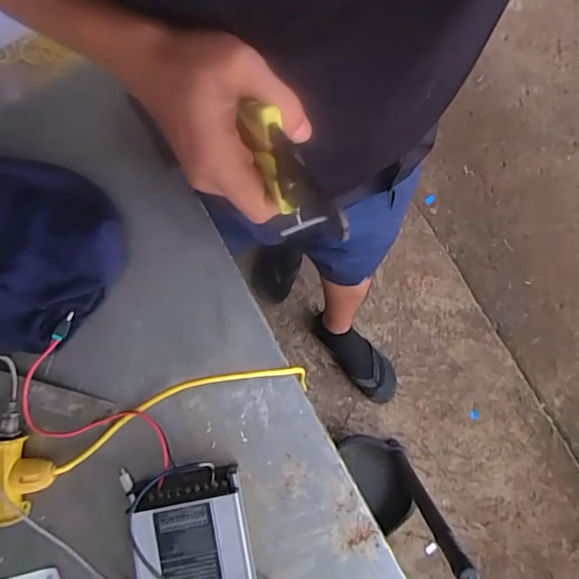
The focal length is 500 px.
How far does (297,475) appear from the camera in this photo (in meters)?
0.55

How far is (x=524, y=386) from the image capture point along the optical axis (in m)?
1.31

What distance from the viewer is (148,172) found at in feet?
1.82

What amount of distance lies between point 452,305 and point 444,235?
18.6 cm

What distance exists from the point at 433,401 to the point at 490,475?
0.721 feet

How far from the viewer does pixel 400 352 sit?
4.358 feet

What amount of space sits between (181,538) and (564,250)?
128.1 cm

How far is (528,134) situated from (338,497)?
1.24 meters

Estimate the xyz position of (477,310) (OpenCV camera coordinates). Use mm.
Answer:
(488, 51, 1340)

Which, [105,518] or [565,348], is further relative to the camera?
[565,348]

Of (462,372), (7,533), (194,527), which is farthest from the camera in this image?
(462,372)

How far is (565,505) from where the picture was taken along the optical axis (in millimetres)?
1278

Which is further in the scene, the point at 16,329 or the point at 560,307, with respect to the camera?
the point at 560,307

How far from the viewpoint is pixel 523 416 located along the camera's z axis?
1303mm

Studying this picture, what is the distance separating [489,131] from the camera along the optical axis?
4.546ft

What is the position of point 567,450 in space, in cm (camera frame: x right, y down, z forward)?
(67.4, 38.8, 128.6)

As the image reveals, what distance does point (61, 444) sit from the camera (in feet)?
1.78

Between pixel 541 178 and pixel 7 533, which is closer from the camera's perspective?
pixel 7 533

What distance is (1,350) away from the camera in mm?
519

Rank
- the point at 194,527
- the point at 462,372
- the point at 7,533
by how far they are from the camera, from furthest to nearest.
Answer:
the point at 462,372 > the point at 7,533 > the point at 194,527

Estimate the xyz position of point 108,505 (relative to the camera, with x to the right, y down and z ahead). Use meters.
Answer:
(-0.191, 0.225, 0.528)

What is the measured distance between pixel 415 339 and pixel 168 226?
3.022 ft

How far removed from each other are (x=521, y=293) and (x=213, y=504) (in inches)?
44.19
